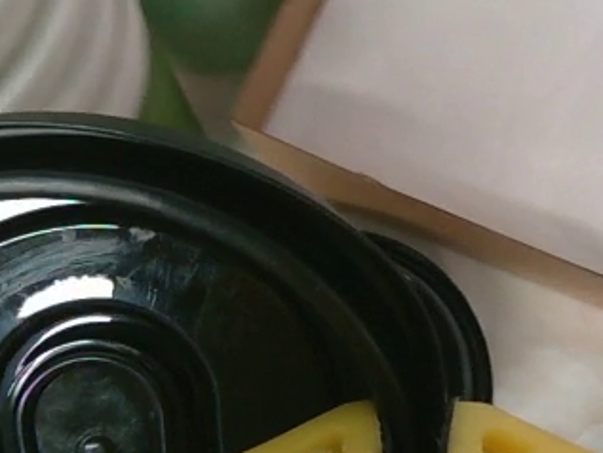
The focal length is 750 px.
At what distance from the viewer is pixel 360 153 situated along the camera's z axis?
9.33 inches

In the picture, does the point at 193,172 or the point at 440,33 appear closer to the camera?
the point at 193,172

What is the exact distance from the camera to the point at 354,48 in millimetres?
245

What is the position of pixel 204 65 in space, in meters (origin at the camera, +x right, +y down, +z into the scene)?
(-0.034, -0.058, 0.273)

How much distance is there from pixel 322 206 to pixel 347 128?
0.162 metres

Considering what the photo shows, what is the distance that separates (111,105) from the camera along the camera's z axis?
0.543 ft

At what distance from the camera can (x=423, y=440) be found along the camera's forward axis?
0.084 m

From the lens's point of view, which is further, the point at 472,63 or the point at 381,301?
the point at 472,63

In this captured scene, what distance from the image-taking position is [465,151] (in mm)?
232

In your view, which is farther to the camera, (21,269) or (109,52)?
(109,52)

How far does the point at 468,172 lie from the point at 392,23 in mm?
57

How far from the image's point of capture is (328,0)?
24.9 cm

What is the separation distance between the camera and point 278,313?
9.4 centimetres

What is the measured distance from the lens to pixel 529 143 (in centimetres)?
22.9

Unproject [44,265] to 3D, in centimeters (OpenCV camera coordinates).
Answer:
(-3.0, 0.4, 9.4)

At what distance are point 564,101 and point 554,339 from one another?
7.8 centimetres

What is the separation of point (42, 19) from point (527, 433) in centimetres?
10.6
